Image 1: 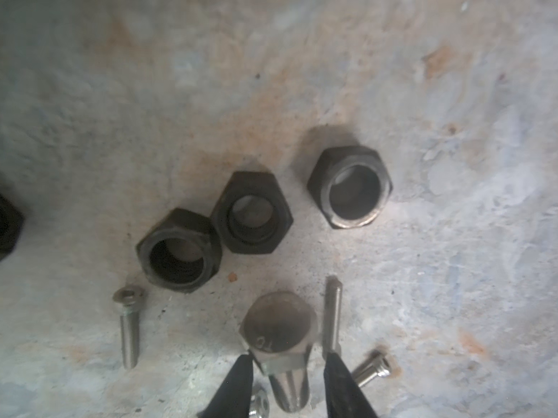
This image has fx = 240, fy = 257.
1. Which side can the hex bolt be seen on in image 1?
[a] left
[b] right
a
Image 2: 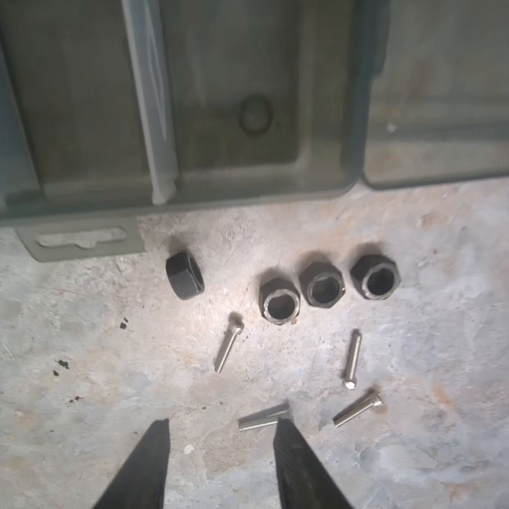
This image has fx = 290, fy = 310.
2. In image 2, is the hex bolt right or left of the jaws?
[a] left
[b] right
b
